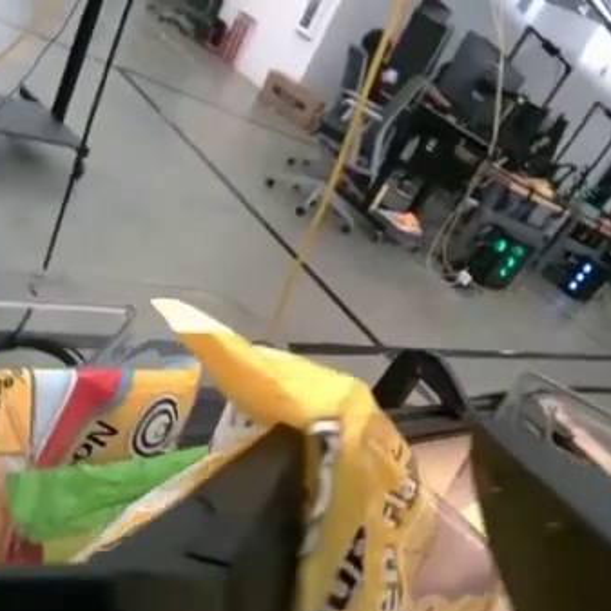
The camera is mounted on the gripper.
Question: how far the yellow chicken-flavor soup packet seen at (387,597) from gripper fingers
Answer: That's about 28 mm.

